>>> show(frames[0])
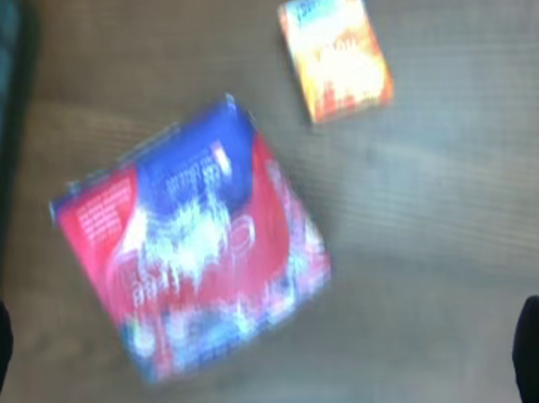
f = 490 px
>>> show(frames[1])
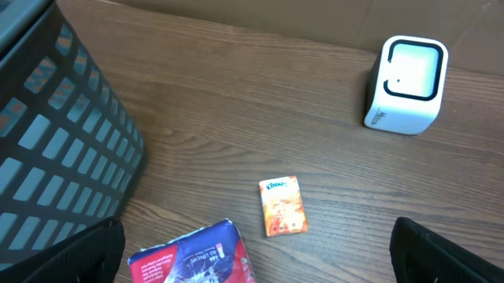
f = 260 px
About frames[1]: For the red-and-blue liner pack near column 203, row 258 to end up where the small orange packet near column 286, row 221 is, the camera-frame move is 100 millimeters right, 31 millimeters up and 38 millimeters forward.
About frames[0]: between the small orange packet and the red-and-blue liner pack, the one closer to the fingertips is the red-and-blue liner pack.
